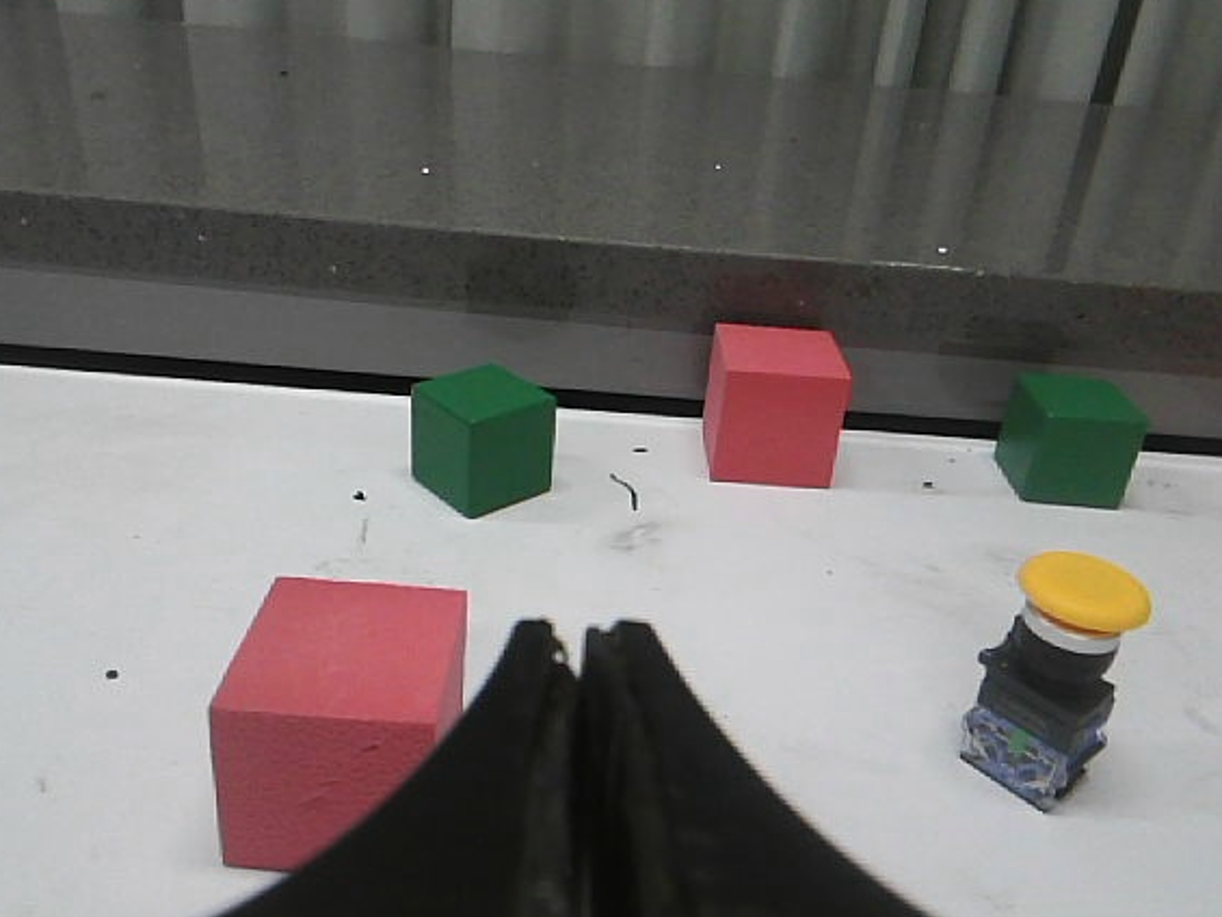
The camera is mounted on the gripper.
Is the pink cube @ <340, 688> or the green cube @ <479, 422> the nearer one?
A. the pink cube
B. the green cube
A. the pink cube
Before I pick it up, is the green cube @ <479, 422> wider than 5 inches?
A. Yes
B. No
B. No
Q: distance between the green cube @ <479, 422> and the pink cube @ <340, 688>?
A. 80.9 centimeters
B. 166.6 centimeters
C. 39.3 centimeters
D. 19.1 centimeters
D. 19.1 centimeters
